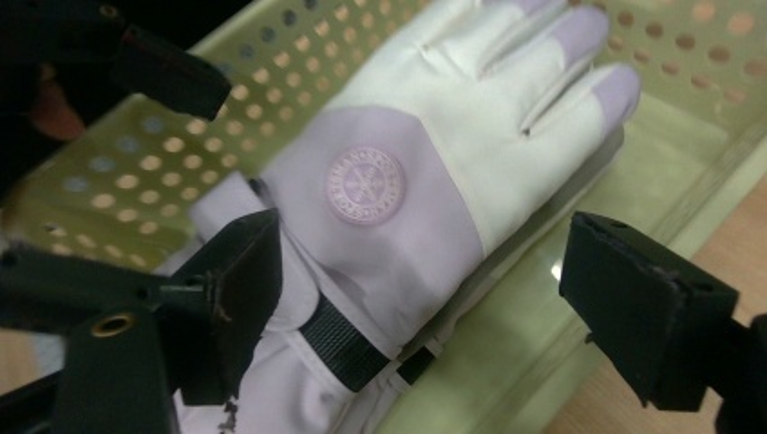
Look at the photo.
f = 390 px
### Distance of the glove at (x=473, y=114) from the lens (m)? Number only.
0.146

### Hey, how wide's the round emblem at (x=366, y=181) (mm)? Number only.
27

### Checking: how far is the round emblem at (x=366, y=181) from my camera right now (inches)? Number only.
5.6

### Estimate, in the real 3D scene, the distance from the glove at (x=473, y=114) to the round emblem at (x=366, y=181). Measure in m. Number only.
0.047

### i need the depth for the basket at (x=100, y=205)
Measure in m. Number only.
0.196

